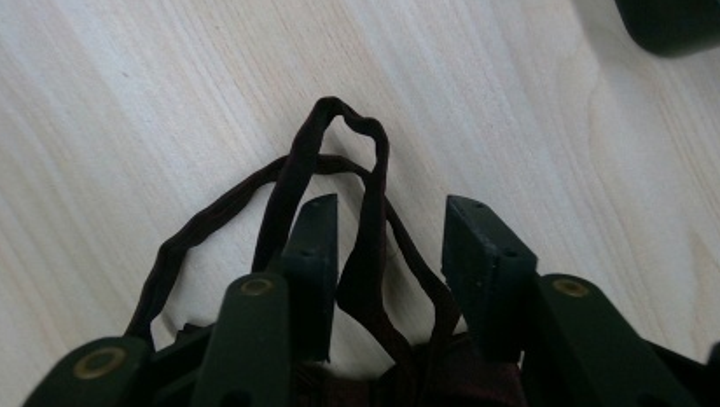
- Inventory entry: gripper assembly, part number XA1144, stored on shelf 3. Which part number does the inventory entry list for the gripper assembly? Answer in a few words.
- Part number XA1144
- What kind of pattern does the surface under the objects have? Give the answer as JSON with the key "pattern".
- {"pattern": "wood grain"}
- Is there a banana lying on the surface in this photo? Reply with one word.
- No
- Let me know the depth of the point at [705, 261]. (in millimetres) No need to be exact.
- ~139 mm
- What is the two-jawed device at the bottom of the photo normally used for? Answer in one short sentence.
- It is used to grasp and hold objects.
